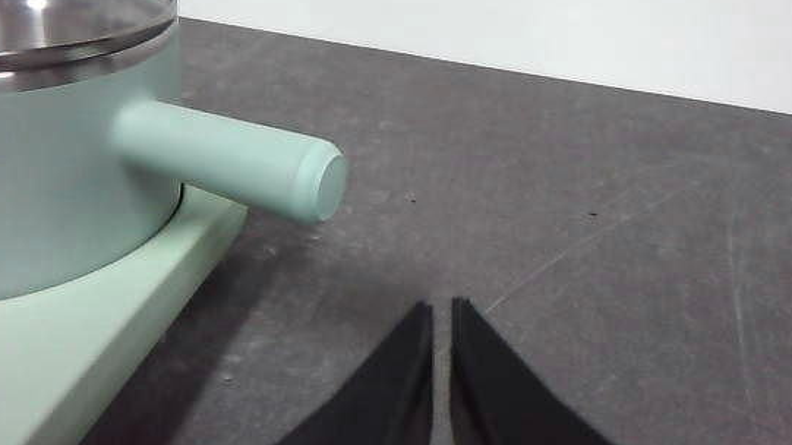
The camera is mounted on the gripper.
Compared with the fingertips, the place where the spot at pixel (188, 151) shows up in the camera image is higher.
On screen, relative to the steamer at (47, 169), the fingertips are lower.
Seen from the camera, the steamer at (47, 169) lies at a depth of 23.0cm.
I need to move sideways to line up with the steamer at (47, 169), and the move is 13.7cm left.
